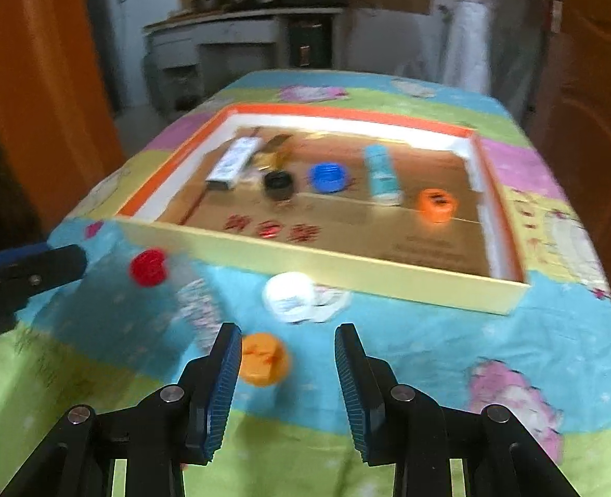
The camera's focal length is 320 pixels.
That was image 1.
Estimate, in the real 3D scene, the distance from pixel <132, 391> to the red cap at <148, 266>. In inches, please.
About 3.6 in

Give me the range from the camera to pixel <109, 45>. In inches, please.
About 77.0 in

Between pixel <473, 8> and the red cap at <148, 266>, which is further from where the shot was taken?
Pixel <473, 8>

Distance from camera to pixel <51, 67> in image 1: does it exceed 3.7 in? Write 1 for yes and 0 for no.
1

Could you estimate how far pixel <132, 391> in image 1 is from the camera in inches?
About 6.1 in

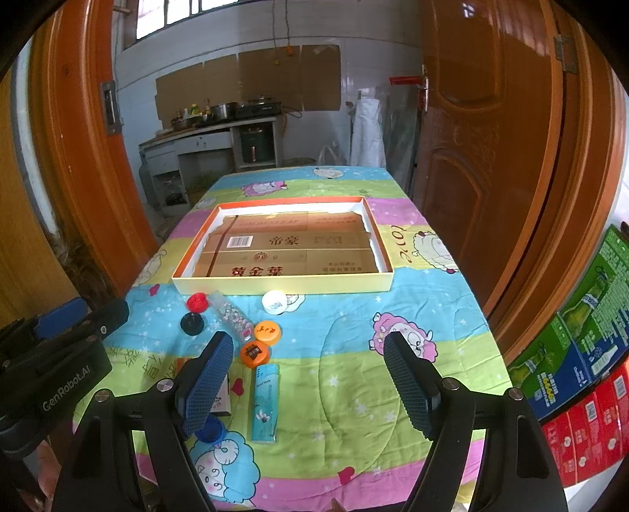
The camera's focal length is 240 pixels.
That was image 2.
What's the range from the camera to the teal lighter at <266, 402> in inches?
About 7.8 in

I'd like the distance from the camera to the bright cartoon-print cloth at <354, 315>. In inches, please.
About 11.1 in

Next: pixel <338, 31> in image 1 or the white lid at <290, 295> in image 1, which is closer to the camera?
The white lid at <290, 295> in image 1

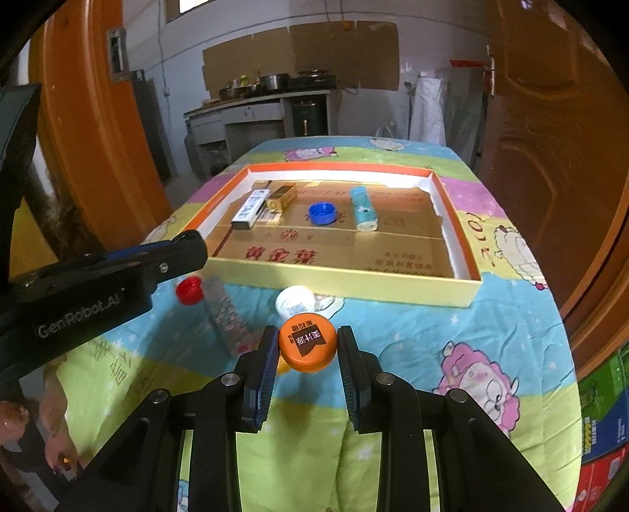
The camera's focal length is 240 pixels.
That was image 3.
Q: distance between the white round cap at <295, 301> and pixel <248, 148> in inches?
About 83.6 in

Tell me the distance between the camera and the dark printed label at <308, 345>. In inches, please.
About 4.4 in

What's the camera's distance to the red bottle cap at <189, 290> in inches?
About 8.2 in

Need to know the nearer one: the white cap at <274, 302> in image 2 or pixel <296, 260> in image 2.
The white cap at <274, 302> in image 2

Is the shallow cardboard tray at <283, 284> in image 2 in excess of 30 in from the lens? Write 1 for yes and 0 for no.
0

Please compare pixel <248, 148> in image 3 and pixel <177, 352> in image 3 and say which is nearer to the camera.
Pixel <177, 352> in image 3

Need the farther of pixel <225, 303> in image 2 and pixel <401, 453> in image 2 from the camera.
Pixel <225, 303> in image 2

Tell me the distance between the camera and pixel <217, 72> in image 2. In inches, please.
About 60.5 in

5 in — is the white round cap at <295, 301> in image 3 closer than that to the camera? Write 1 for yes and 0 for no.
0

